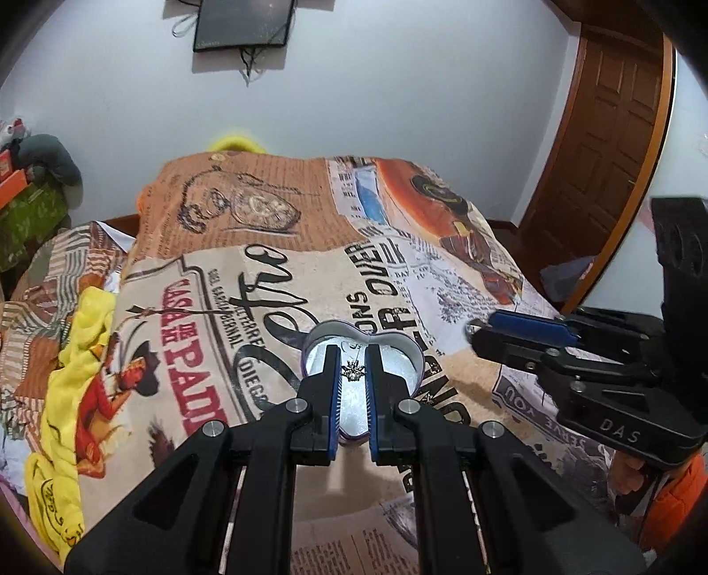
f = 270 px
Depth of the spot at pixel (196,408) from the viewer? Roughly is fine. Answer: 7 inches.
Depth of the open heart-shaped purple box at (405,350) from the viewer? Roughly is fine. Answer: 9 inches.
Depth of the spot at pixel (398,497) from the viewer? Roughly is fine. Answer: 6 inches.
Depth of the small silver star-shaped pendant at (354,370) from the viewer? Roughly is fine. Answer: 8 inches.
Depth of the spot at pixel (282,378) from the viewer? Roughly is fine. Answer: 9 inches.
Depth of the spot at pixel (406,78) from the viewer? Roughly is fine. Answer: 41 inches.
